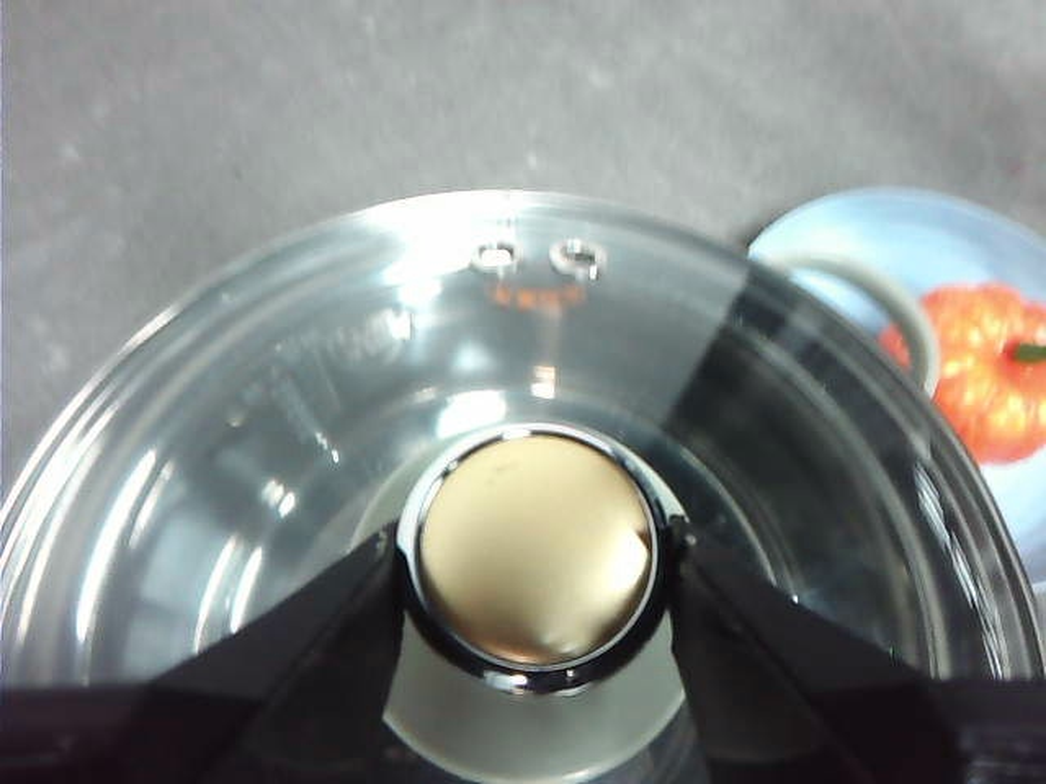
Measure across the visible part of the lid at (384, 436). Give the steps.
True span ~ 23.1 cm
Opposite edges: (45, 440), (949, 432)
Span in pixels = sqrt((949 - 45)**2 + (440 - 432)**2) = 904 px
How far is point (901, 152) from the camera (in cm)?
42.6
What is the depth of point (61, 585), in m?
0.178
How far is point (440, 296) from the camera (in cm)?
22.5
